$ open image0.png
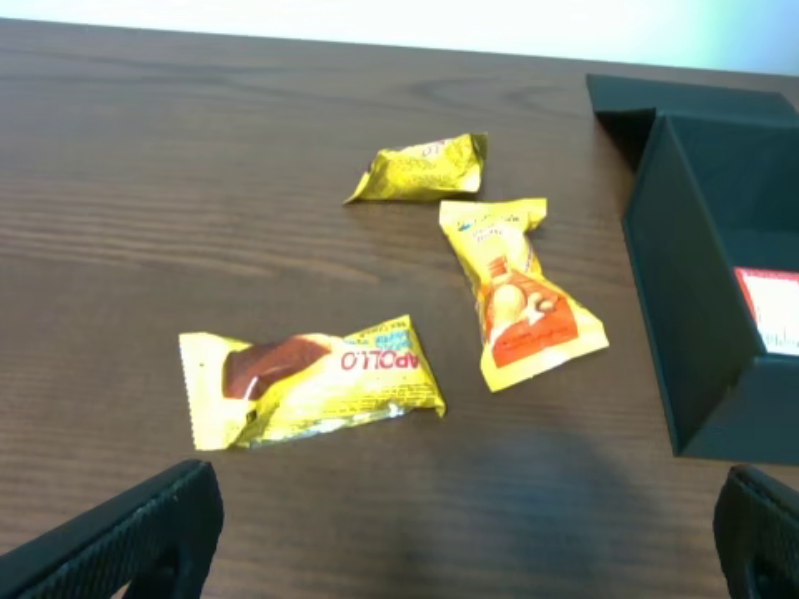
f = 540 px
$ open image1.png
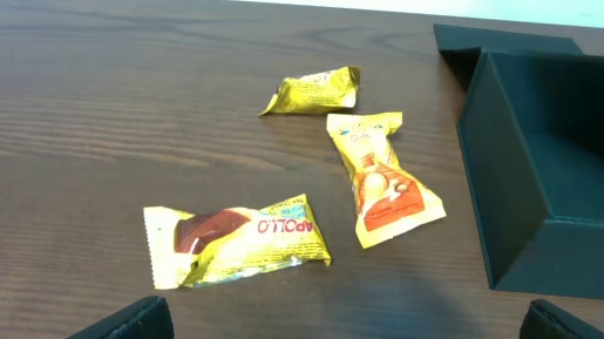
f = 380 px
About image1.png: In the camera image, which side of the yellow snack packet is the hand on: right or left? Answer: left
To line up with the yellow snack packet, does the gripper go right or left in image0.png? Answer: right
